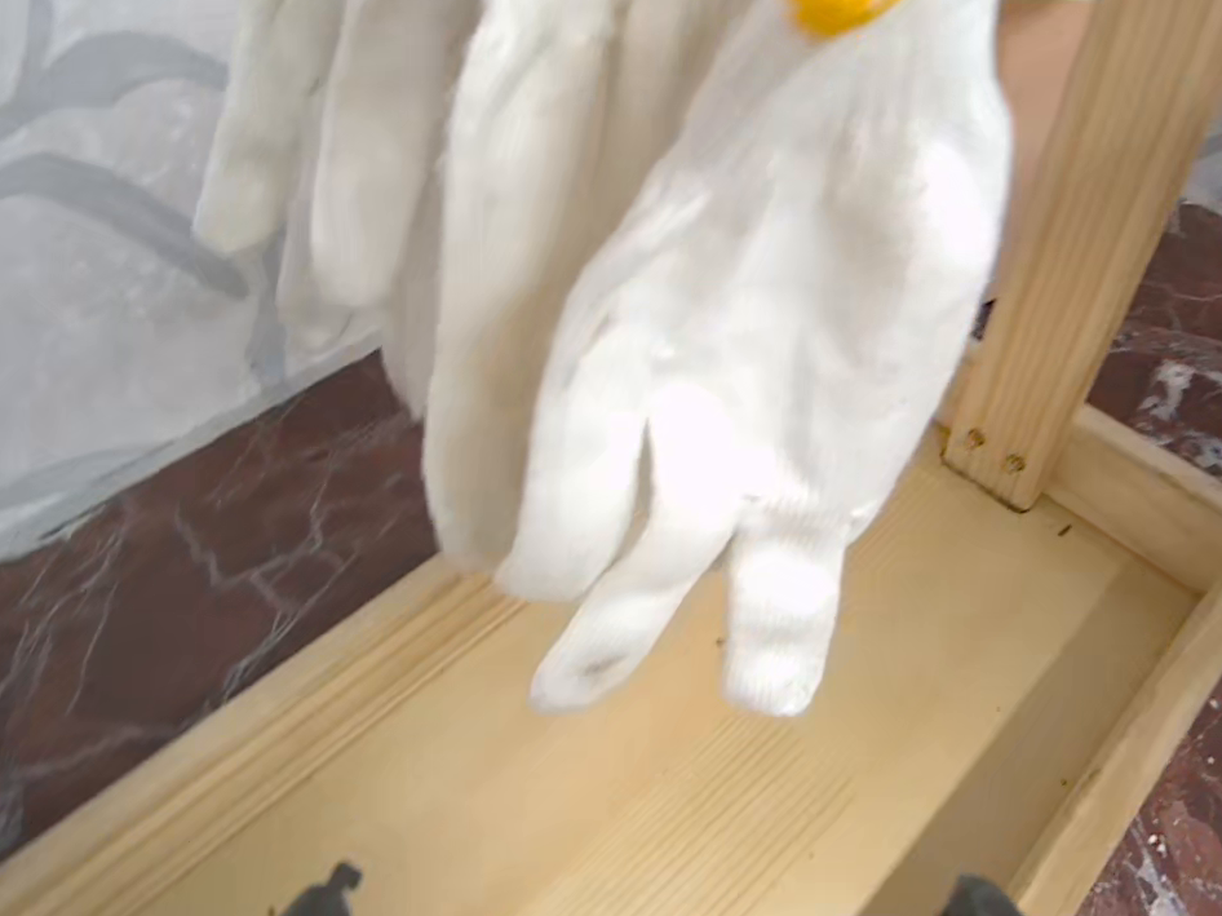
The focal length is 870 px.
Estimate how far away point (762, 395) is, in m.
0.165
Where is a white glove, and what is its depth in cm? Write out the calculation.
Location: (774, 300)
Opposite edges: (641, 193), (967, 333)
Apparent span = √((967 - 641)² + (333 - 193)²) = 355 px
Physical span ≈ 6.1 cm
Depth = focal length · physical span / apparent span = 870 · 6.1 / 355 = 14.9 cm
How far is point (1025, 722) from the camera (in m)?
0.354
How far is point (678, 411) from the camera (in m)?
0.162
